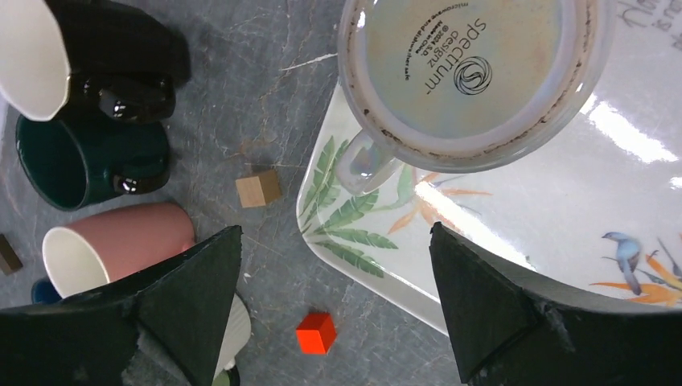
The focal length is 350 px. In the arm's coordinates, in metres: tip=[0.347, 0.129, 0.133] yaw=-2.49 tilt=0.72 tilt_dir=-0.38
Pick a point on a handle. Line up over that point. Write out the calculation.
Handle: pixel (367, 164)
Spot straight below the gripper: (403, 175)
Gap right in the image ~ 0.005 m, after correcting for the viewing angle (in raw pixels, the point is left of the landing spot)
Gap up in the image ~ 0.026 m
Image right, in the arm's axes = (cos(yaw), sin(yaw)) = (cos(-2.49), sin(-2.49)) = (-0.795, -0.606)
Image up, in the arm's axes = (-sin(yaw), cos(yaw)) = (0.606, -0.795)
Move = gap right * image right + gap up * image up = 0.005 * (-0.795, -0.606) + 0.026 * (0.606, -0.795) = (0.012, -0.024) m
New position = tip + move = (0.347, 0.129) + (0.012, -0.024) = (0.359, 0.105) m
Length of the move = sqrt(0.012**2 + (-0.024)**2) = 0.027 m
Already lined up (within 0.02 m)? 0.027 >= 0.02, so no
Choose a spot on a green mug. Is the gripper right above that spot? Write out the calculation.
Green mug: pixel (93, 158)
Spot straight below the gripper: (403, 175)
Gap right in the image ~ -0.226 m
Gap up in the image ~ 0.009 m
Image right, in the arm's axes = (cos(yaw), sin(yaw)) = (cos(-2.49), sin(-2.49)) = (-0.795, -0.606)
Image up, in the arm's axes = (-sin(yaw), cos(yaw)) = (0.606, -0.795)
Move = gap right * image right + gap up * image up = -0.226 * (-0.795, -0.606) + 0.009 * (0.606, -0.795) = (0.185, 0.130) m
New position = tip + move = (0.347, 0.129) + (0.185, 0.130) = (0.532, 0.259) m
Length of the move = sqrt(0.185**2 + 0.130**2) = 0.226 m
Lined up (within 0.02 m)? 0.226 >= 0.02, so no
